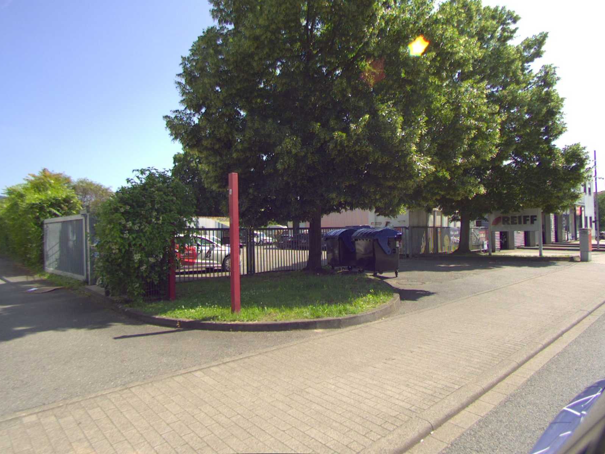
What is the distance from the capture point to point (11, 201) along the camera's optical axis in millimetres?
13152

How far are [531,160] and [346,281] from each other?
13080mm

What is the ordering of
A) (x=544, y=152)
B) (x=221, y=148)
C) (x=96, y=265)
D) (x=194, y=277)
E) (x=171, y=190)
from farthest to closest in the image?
1. (x=544, y=152)
2. (x=194, y=277)
3. (x=221, y=148)
4. (x=171, y=190)
5. (x=96, y=265)

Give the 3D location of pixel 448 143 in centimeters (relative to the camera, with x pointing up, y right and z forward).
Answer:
(185, 335, 895)

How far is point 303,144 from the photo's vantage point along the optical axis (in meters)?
7.87

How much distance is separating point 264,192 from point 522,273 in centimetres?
862

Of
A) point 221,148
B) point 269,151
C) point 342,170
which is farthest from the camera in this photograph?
point 221,148

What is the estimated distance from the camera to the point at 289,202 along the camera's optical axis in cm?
902

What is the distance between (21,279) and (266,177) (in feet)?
25.3

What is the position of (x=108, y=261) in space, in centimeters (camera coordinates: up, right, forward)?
(-58, -332, 619)

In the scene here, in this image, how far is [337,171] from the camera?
7.97 metres

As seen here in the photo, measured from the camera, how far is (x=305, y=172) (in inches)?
312

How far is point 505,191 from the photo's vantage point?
18179 mm

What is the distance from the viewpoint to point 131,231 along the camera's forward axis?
6.21 meters

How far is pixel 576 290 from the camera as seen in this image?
9.17 meters

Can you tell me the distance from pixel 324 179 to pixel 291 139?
1350 millimetres

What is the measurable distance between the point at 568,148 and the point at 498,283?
33.8 feet

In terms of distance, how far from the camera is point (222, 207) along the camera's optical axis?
955cm

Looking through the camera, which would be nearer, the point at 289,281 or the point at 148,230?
the point at 148,230

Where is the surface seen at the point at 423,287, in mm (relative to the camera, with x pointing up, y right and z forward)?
(-1396, 2883, 9280)

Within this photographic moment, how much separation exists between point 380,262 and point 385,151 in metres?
4.71

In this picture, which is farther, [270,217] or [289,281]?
[270,217]

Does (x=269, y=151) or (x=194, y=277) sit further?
(x=194, y=277)
